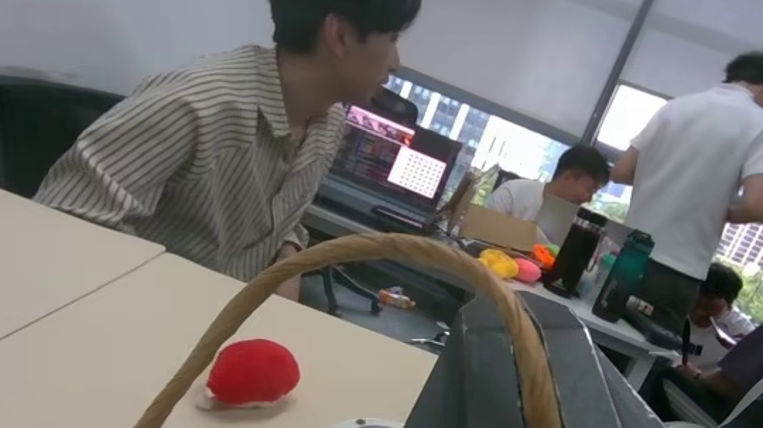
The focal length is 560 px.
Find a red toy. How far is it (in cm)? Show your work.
Pixel: (255, 372)
Edges: (209, 373), (298, 373)
Apparent size = 298 - 209 = 89 px
True size: about 6.9 cm
Depth = focal length * true size / apparent size = 560 * 6.9 / 89 = 43.4 cm
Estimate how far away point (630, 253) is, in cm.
122.2
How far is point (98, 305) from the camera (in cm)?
48.4
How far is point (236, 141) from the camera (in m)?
0.797
